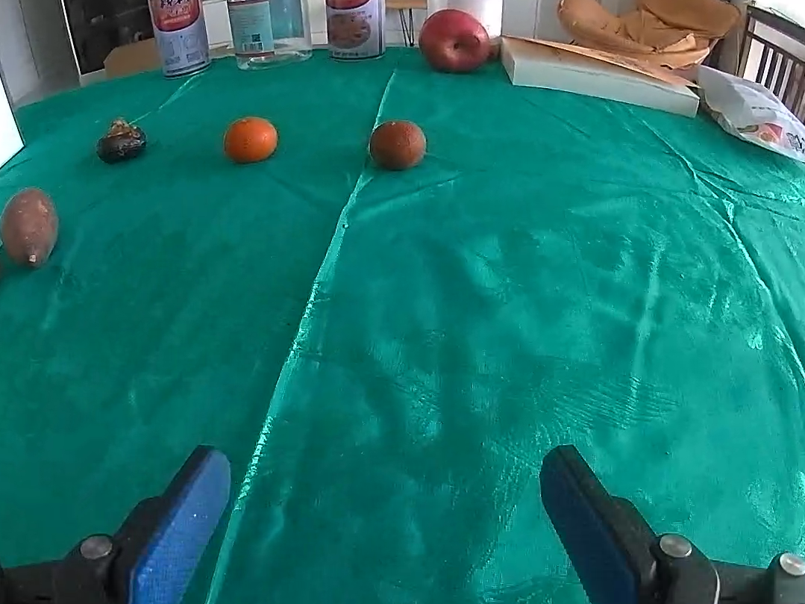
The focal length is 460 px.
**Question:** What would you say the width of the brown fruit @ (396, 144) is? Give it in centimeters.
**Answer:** 3 cm

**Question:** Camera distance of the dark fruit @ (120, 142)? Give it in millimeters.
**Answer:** 279 mm

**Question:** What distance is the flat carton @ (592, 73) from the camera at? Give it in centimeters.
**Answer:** 35 cm

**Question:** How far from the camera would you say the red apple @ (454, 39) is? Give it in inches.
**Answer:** 14 in

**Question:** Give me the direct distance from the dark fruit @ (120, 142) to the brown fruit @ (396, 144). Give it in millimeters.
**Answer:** 207 mm

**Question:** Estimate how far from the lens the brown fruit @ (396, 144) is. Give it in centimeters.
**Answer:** 24 cm

